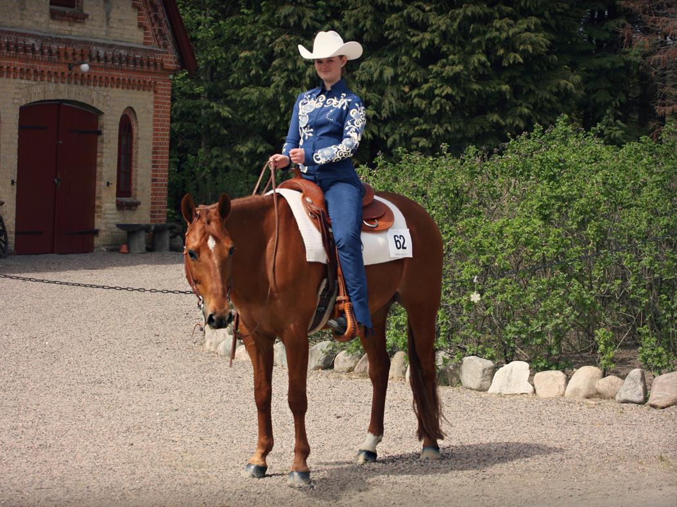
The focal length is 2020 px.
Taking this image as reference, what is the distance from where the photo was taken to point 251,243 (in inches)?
480

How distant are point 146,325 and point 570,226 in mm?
7322

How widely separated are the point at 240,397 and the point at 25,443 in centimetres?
372

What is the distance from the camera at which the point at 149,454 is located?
13.7 metres

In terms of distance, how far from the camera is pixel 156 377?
764 inches

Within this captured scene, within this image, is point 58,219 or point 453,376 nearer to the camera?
point 453,376

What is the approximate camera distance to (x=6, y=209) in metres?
40.4

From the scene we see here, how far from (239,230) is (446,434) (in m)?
3.09

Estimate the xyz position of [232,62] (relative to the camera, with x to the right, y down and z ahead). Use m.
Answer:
(-2.93, -5.28, 55.73)

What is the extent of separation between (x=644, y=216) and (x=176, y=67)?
87.5 feet

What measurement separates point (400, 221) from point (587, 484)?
2642 mm

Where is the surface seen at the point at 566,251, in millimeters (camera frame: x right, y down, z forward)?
(2222, -19, 19640)

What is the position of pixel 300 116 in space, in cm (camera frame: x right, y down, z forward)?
(-26, -93, 1369)

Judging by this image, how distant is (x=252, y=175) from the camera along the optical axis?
54080mm

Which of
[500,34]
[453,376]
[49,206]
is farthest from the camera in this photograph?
[500,34]

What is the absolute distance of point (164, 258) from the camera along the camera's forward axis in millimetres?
42102

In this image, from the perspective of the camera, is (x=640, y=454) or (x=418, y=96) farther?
(x=418, y=96)

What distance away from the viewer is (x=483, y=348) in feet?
63.0

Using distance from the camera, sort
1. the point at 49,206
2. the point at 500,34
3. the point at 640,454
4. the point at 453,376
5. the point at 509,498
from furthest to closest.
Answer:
the point at 500,34
the point at 49,206
the point at 453,376
the point at 640,454
the point at 509,498

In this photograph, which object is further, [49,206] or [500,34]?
[500,34]

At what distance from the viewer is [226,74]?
56949mm

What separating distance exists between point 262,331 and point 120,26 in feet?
105

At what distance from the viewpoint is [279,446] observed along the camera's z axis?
14349 mm
